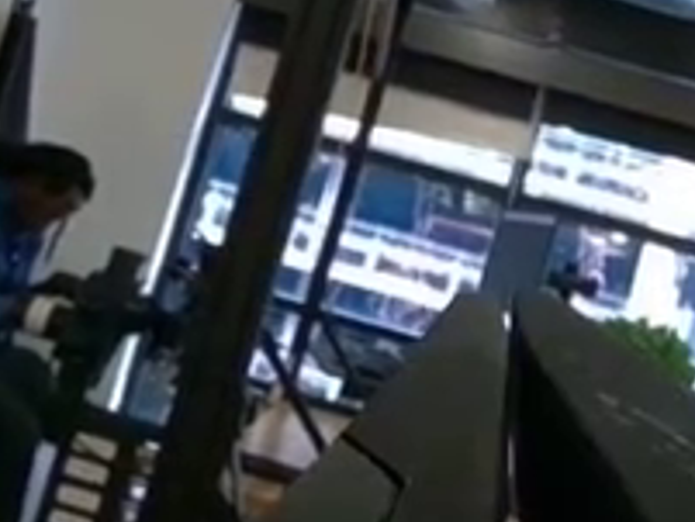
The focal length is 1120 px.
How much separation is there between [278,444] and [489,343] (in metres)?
1.953

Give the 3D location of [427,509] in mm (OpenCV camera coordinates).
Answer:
(5, 14, 67)

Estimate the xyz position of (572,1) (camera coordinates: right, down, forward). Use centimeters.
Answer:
(92.8, -107.1, 454.7)

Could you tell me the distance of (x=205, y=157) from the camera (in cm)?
452.6

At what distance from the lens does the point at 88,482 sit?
73.28 inches

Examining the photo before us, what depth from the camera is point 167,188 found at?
449.9 cm

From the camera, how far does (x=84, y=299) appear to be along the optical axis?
6.220 feet

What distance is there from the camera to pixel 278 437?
204.9cm

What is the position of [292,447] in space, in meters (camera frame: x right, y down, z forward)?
(-0.092, 0.318, 1.999)

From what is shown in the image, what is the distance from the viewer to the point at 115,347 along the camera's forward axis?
75.91 inches

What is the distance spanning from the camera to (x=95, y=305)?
1.905 meters

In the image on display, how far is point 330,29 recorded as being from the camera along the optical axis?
0.728 metres

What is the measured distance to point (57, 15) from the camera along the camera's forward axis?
4.463 metres

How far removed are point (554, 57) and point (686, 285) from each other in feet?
3.485
